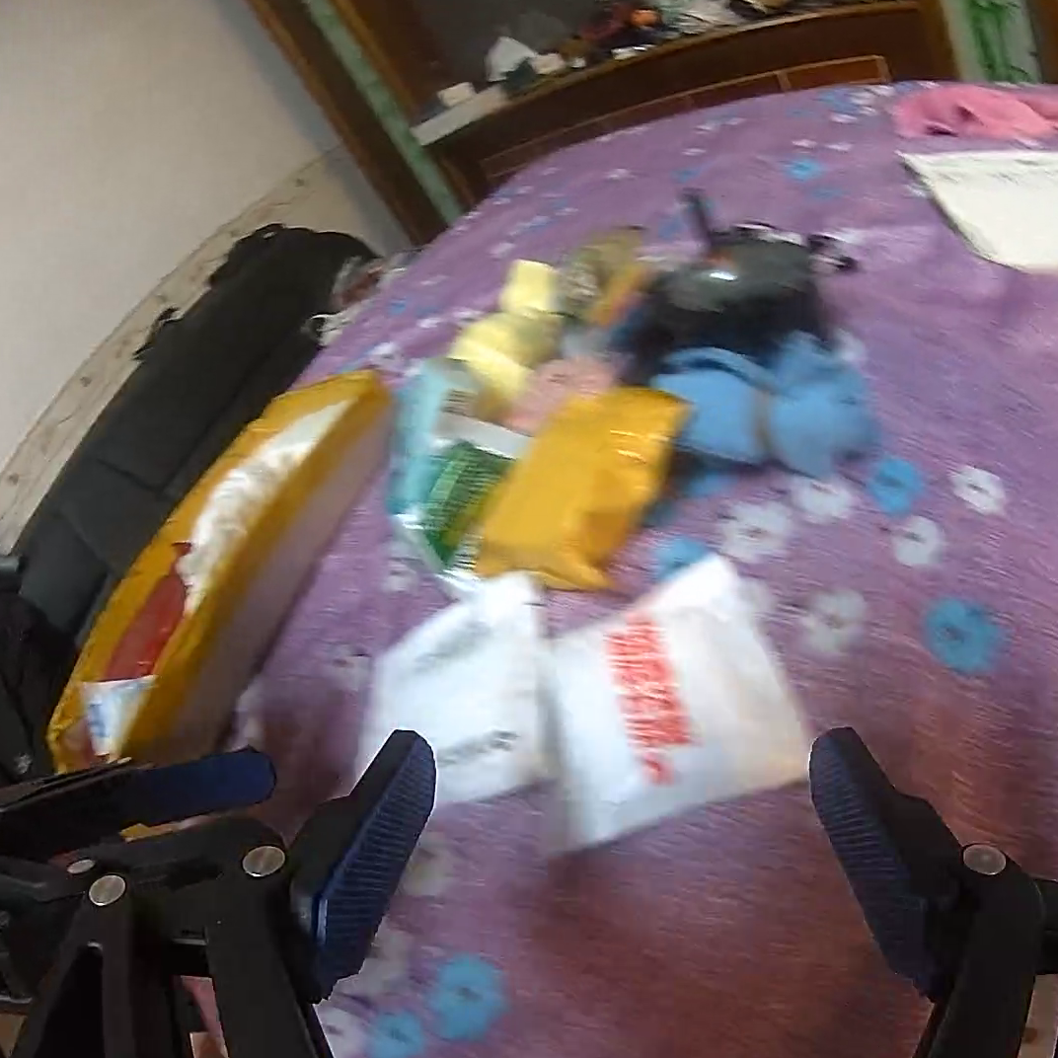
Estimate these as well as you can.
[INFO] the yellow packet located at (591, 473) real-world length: 73mm
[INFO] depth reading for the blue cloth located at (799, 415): 185mm
